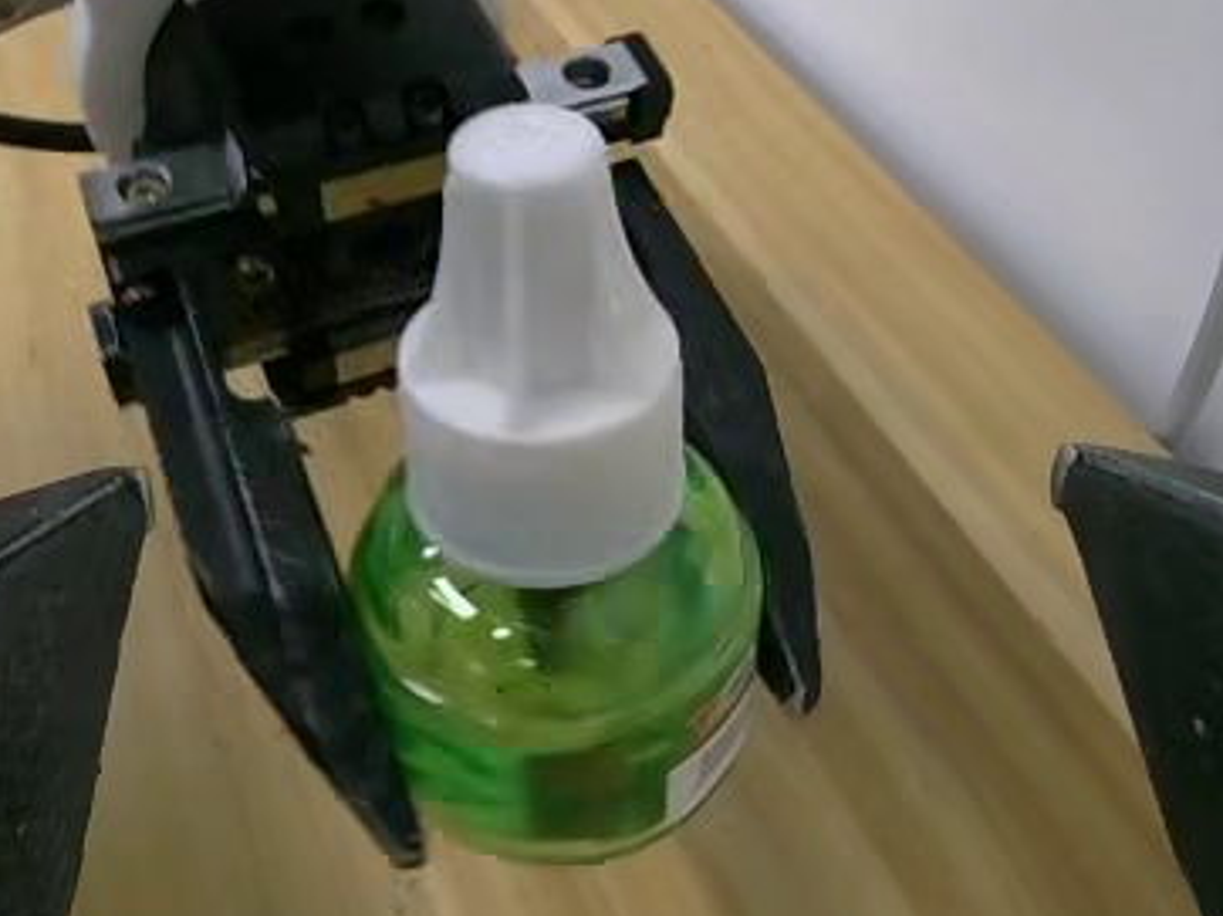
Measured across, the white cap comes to 2 cm.
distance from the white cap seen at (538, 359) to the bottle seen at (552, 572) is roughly 2 cm
